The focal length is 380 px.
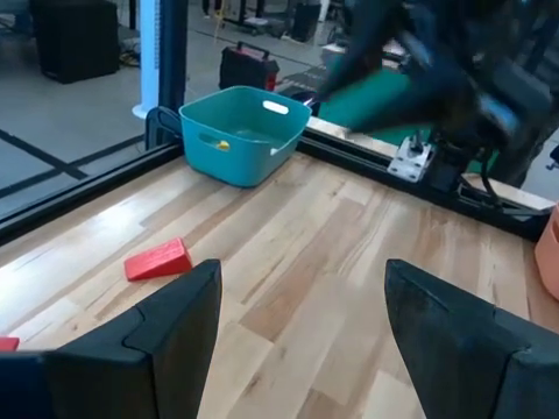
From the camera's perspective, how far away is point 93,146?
224.0 centimetres

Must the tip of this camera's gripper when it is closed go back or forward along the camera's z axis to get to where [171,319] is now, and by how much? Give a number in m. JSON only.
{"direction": "back", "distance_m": 0.041}

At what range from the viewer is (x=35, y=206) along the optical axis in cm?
39.6

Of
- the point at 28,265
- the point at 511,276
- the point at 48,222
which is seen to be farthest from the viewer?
the point at 511,276

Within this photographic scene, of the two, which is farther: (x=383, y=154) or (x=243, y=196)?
(x=383, y=154)

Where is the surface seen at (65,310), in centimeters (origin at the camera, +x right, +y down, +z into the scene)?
(-18.3, 8.6, 31.7)

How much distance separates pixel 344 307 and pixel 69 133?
2.450 metres

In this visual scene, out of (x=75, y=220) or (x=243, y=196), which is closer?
(x=75, y=220)

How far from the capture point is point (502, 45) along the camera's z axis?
257mm

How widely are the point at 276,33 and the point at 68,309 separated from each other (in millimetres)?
5374

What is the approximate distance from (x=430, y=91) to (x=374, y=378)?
232 millimetres

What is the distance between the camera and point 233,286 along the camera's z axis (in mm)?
376

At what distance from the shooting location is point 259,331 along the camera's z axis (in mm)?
337

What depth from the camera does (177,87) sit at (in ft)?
6.903

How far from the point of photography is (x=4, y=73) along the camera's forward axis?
2.897 meters

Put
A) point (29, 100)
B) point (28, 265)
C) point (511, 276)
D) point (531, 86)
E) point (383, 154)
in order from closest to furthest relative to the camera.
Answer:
point (531, 86)
point (28, 265)
point (511, 276)
point (383, 154)
point (29, 100)

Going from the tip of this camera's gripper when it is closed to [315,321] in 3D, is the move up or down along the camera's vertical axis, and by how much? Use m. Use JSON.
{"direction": "down", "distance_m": 0.087}

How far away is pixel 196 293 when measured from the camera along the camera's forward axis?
3.17 inches

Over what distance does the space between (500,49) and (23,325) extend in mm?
412

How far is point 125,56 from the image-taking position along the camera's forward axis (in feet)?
11.566

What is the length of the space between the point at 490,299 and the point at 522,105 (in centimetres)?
28.6

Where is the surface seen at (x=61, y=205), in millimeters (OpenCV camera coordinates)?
(-243, -5, 414)

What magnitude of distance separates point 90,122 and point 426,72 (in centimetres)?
265.5

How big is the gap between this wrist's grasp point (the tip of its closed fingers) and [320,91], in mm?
200

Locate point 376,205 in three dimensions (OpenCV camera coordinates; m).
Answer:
(0.143, -0.006, 0.560)

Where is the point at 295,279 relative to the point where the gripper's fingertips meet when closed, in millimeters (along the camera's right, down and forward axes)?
(8, 54, 290)

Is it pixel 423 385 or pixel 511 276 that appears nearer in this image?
pixel 423 385
